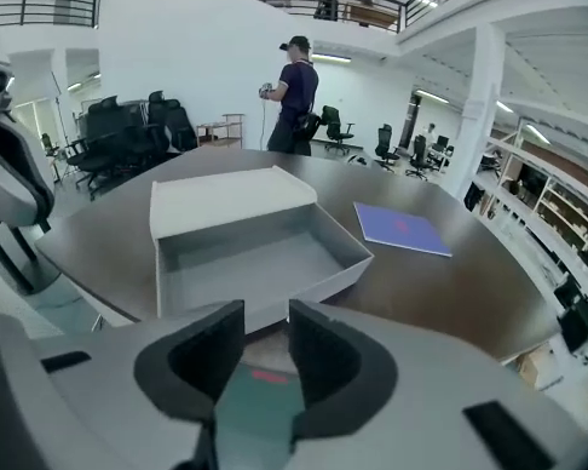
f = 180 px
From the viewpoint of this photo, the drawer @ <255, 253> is 0.277 m away.
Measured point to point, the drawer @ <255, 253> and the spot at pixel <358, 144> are 5.326 m apart.
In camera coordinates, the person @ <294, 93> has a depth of 1.243 m.
